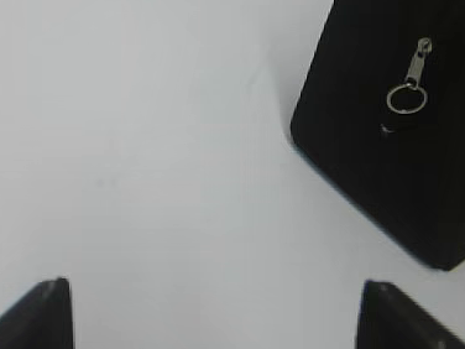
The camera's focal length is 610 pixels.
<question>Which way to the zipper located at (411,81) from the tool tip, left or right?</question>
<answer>Right</answer>
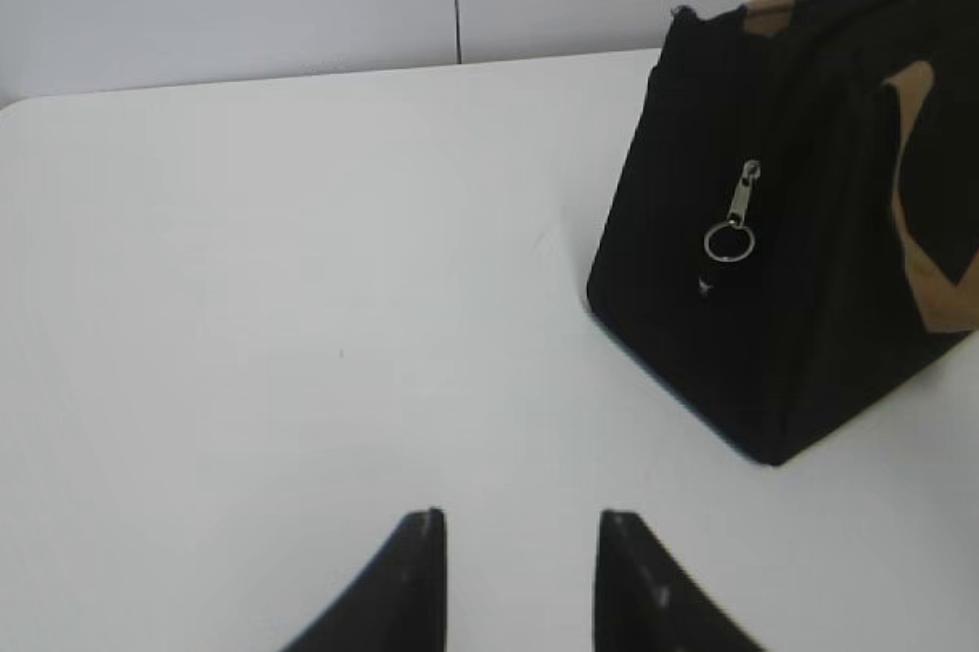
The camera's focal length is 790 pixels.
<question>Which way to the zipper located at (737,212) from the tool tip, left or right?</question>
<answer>Right</answer>
